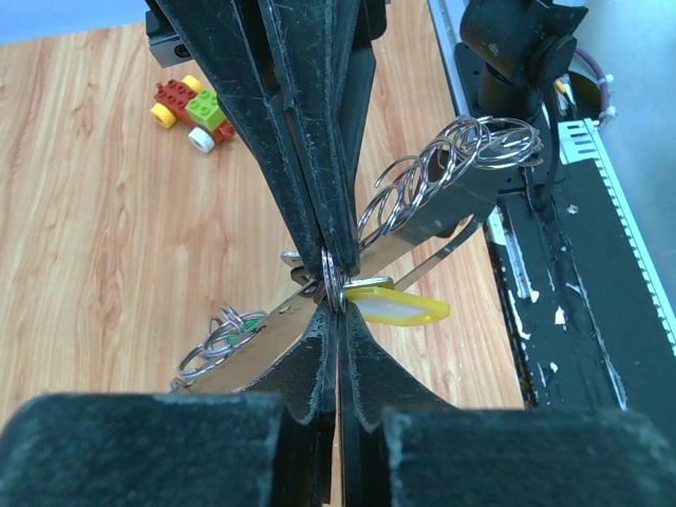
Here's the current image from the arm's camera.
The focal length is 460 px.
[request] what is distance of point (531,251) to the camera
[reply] 0.416 meters.
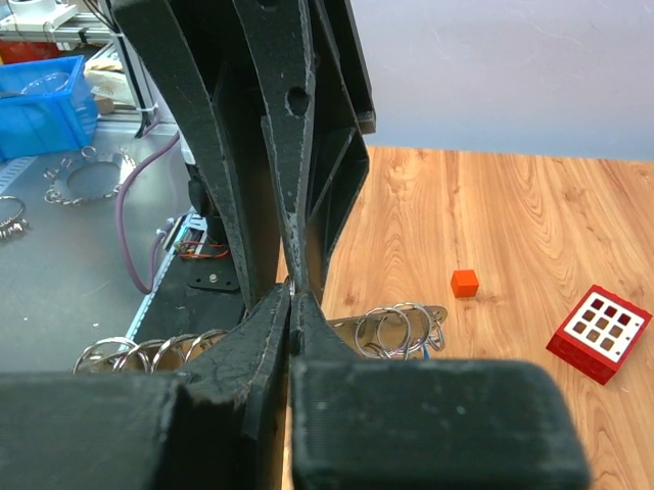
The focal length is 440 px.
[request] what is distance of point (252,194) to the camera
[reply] 0.159 meters.
